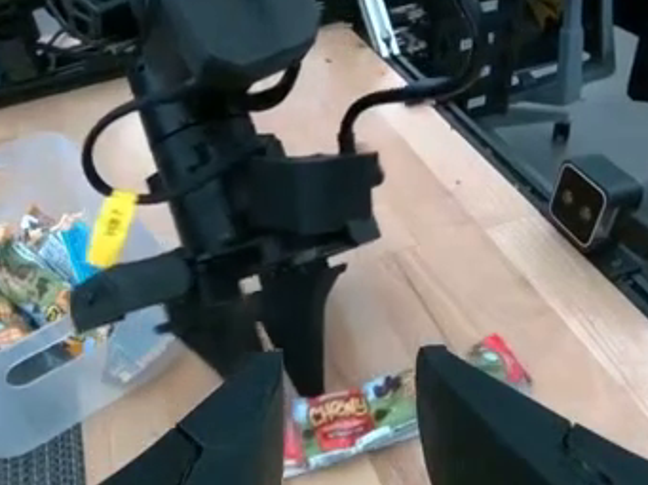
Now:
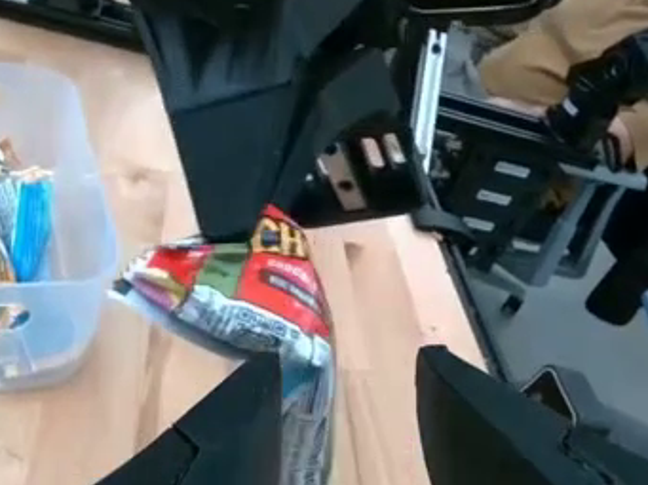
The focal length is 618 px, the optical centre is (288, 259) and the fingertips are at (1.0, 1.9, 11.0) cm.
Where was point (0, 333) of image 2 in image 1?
[103, 350]
